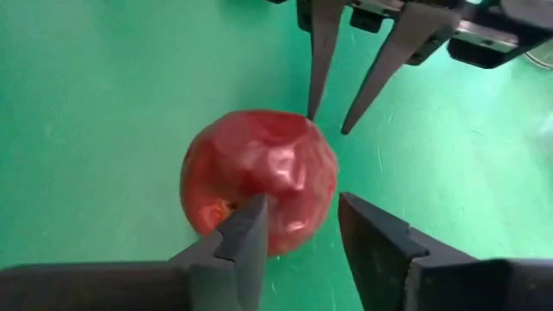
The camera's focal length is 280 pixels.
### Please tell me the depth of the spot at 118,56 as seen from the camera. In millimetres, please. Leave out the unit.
228

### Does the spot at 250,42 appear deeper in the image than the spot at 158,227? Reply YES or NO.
YES

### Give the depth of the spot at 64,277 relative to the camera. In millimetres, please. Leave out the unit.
33

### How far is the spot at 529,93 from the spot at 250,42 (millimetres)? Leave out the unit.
299

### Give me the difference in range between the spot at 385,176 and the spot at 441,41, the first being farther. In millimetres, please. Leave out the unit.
54

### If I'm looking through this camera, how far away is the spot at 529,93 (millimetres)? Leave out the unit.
297

